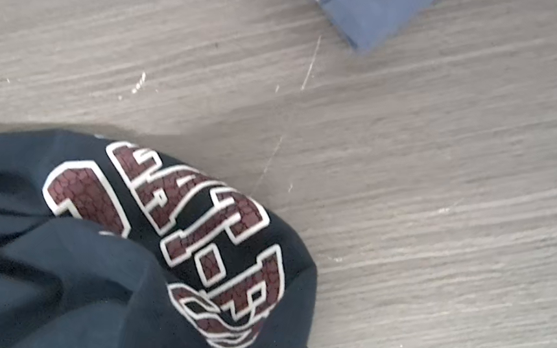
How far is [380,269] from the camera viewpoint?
22.3cm

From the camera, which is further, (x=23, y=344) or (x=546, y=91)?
(x=546, y=91)

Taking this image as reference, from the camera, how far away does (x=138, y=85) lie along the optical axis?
23.3cm

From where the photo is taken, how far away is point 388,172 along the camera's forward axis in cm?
22.9

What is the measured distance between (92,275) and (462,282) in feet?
0.61

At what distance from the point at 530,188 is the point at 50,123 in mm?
249

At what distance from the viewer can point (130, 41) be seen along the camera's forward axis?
23.6 centimetres

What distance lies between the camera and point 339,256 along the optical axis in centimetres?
22.4

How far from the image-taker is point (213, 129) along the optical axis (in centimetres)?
23.1

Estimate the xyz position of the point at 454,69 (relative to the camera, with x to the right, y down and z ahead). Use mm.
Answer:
(85, -47, 236)

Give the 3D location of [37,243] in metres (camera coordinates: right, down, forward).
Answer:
(-0.129, 0.035, 0.215)

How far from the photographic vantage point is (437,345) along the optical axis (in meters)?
0.22

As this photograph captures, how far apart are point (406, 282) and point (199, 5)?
0.17 meters

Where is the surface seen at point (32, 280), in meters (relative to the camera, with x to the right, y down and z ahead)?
(-0.131, 0.053, 0.214)

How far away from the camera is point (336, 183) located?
22.8cm

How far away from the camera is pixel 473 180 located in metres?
0.23

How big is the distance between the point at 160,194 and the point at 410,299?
0.14m

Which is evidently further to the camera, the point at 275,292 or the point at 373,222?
the point at 373,222

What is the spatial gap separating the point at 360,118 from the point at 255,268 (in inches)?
3.51

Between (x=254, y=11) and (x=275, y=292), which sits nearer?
(x=275, y=292)

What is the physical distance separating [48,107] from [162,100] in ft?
0.21
